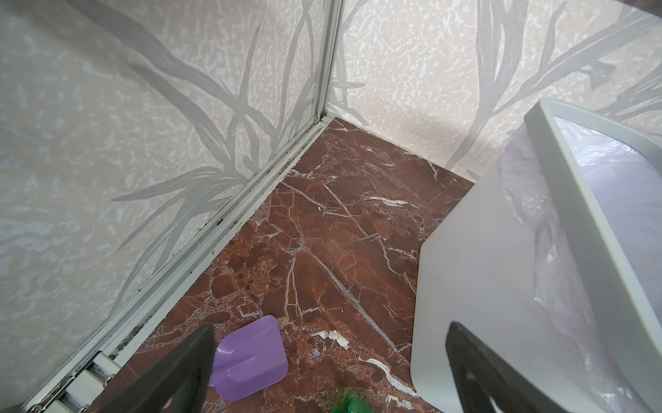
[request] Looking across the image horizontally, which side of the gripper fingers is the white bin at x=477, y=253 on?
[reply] Right.
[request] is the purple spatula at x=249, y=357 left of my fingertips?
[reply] Yes.
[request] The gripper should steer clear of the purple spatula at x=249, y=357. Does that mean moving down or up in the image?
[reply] Up.
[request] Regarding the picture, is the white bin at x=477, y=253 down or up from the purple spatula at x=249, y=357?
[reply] Up.
